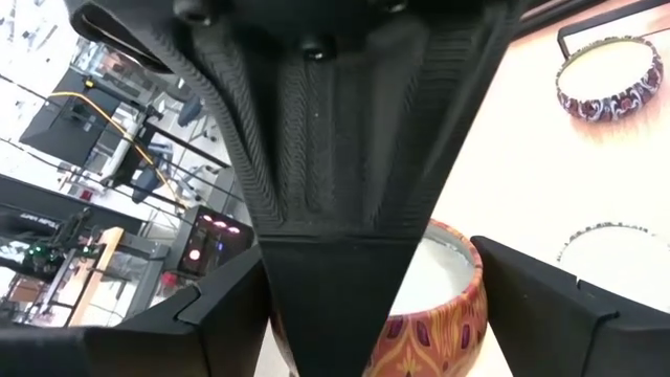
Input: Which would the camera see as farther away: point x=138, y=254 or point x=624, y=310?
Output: Point x=138, y=254
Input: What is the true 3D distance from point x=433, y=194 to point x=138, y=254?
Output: Roughly 2.80m
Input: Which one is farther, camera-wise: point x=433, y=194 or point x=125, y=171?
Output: Point x=125, y=171
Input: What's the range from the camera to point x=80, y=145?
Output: Roughly 2.50m
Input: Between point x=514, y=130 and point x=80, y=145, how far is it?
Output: Roughly 3.03m
